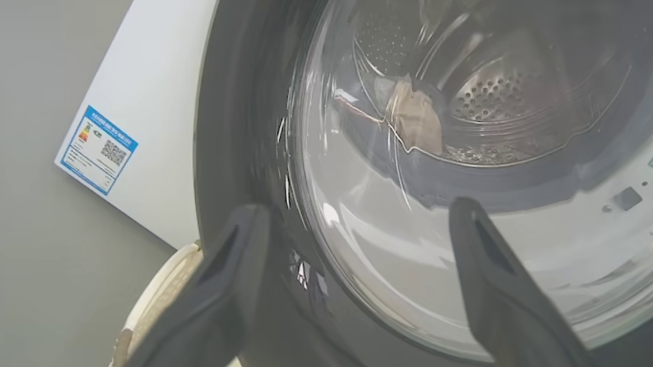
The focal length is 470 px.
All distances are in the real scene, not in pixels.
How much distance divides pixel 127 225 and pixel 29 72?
267 mm

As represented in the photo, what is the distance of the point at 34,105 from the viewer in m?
0.658

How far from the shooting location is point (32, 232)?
0.562 m

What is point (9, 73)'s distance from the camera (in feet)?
2.167

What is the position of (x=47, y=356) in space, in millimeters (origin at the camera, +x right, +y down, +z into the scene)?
(-280, 175, 498)

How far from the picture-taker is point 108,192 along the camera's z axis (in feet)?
2.091

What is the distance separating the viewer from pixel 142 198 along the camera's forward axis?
2.039 ft

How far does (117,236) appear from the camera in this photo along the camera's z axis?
0.629 meters

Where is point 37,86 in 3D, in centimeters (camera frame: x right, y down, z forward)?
(-40.2, -13.6, 67.7)

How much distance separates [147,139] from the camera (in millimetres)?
572

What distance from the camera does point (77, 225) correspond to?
0.603 meters

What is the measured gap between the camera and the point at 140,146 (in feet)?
1.909

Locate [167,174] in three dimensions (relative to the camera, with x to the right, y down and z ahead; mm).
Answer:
(-191, -11, 589)
